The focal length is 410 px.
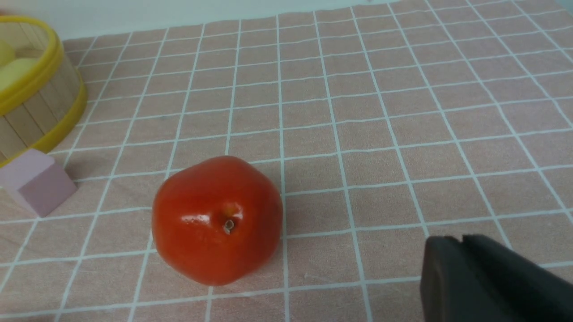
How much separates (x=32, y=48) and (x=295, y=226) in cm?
38.7

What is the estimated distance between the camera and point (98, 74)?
472 millimetres

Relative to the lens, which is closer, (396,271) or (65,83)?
(396,271)

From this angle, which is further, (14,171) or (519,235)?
(14,171)

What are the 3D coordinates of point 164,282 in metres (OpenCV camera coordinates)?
(-0.087, 0.076, 0.271)

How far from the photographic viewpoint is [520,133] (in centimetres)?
33.9

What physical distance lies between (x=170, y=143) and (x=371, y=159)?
18.1 cm

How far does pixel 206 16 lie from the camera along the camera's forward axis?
0.547 meters

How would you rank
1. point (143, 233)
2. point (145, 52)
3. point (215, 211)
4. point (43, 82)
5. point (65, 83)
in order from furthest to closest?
point (145, 52), point (65, 83), point (43, 82), point (143, 233), point (215, 211)

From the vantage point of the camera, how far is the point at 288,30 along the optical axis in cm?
50.7

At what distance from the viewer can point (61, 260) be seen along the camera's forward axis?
0.955ft

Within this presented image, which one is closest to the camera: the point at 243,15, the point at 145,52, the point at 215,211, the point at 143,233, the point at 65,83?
the point at 215,211

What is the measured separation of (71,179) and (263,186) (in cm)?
20.5

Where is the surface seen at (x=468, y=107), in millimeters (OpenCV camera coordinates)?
(157, -56, 370)

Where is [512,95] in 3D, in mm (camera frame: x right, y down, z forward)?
(199, -66, 374)

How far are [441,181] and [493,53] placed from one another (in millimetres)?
197

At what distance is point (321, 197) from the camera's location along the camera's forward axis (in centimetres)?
31.1

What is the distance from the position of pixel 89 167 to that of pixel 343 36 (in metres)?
0.310

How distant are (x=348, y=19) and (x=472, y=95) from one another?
0.202 m

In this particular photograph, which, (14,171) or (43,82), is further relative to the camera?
(43,82)

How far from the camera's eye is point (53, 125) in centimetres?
37.9

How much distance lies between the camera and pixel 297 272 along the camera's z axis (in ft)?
0.879

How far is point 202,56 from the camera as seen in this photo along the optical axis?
481 mm
